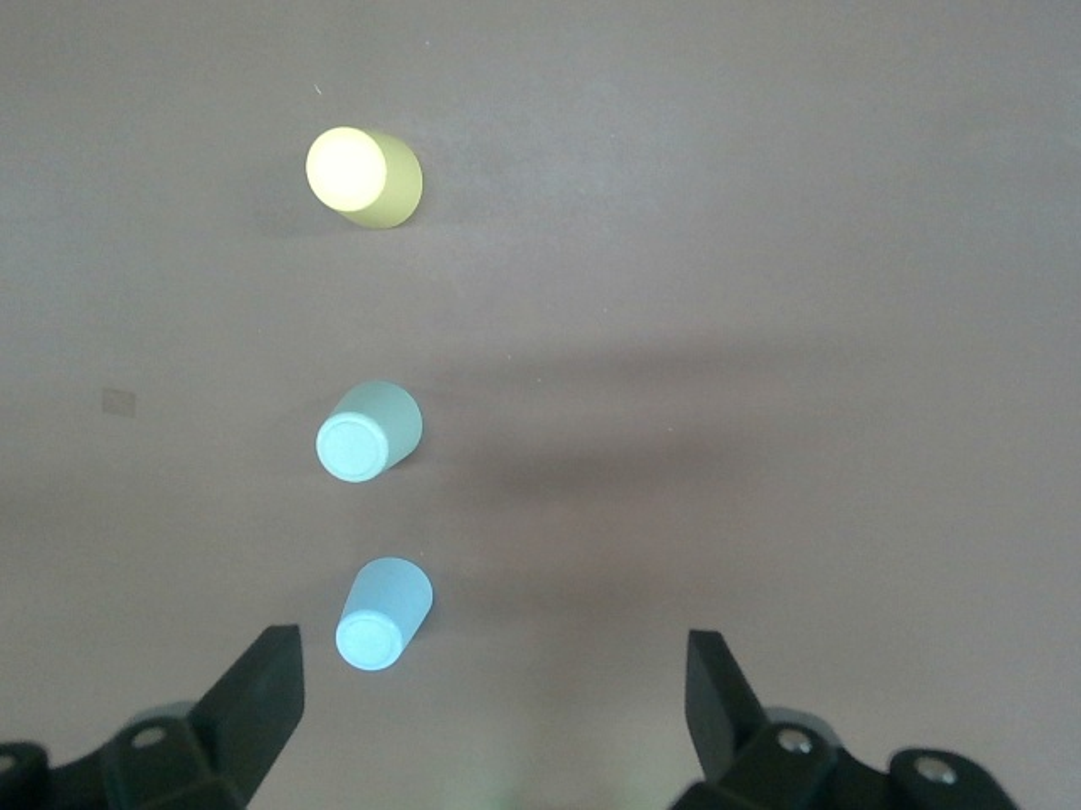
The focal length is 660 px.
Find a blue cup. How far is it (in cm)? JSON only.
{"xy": [389, 603], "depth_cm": 55.1}
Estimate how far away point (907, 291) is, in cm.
54.7
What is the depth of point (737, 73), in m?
0.510
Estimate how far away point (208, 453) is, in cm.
59.2
